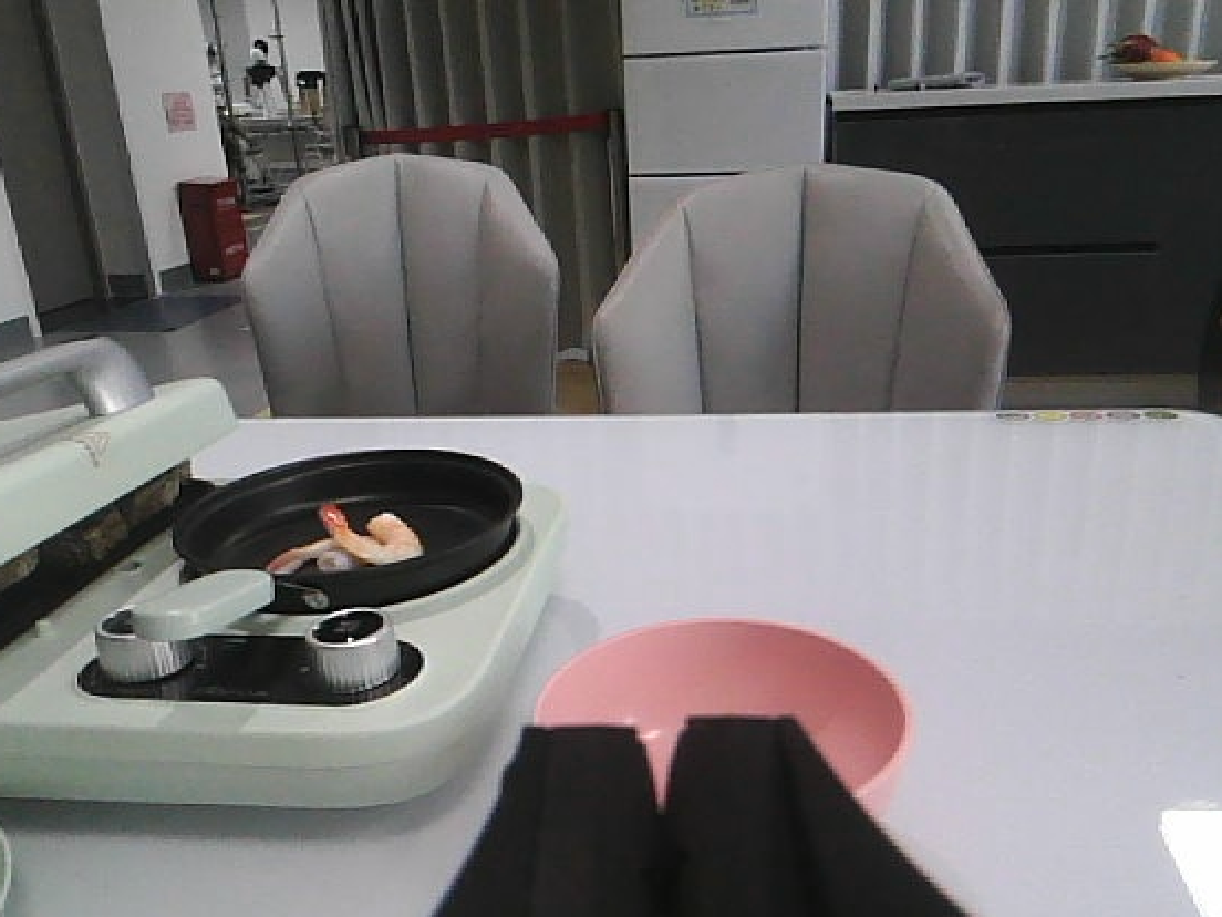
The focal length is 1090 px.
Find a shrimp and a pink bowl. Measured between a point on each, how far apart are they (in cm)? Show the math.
Shrimp: pixel (368, 537), depth ≈ 52.6 cm
Pink bowl: pixel (725, 692), depth ≈ 44.9 cm
Difference across the image ≈ 17.7 cm
Depth difference = 52.6 − 44.9 = 7.7 cm
Total distance = √(difference across the image² + depth difference²) = √(17.7² + 7.7²) = 19.3 cm
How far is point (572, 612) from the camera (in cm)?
58.9
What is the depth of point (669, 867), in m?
0.090
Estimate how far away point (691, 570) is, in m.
0.635
